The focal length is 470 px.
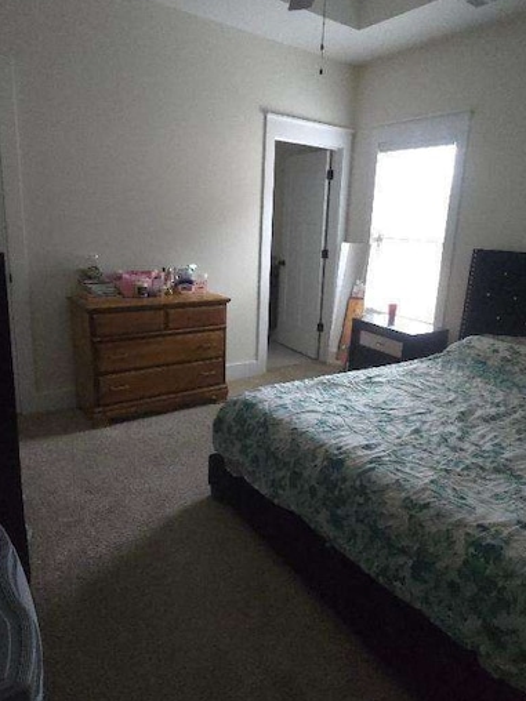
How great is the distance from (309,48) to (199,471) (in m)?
3.53

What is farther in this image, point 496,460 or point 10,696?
point 496,460

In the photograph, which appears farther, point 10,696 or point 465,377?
point 465,377

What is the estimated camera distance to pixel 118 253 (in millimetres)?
3532

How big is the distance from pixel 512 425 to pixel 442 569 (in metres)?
1.03

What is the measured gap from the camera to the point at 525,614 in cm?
116

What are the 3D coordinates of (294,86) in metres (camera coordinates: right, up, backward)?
(0.27, 2.25, -4.00)

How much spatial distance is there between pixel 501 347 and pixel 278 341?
3.01 m

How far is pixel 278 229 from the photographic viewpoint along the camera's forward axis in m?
5.47

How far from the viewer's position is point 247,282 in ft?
13.9

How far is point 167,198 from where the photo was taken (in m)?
3.65

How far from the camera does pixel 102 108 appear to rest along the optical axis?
3.26 meters

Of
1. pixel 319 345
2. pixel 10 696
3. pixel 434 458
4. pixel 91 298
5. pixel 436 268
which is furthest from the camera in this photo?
pixel 319 345

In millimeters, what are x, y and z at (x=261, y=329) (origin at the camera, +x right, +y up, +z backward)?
(-8, 205, -4425)

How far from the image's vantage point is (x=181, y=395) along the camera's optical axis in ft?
11.7

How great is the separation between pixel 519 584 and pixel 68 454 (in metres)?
2.46

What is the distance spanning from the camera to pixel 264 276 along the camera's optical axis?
14.1 ft

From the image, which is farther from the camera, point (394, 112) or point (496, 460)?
point (394, 112)

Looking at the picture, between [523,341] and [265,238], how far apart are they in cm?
227

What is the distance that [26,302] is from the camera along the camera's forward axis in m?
3.24

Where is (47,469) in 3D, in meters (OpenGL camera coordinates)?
(-1.20, -0.66, -2.69)

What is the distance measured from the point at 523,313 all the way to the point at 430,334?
0.70m

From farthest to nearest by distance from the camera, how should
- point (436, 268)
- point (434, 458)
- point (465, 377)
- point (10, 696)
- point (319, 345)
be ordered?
point (319, 345)
point (436, 268)
point (465, 377)
point (434, 458)
point (10, 696)
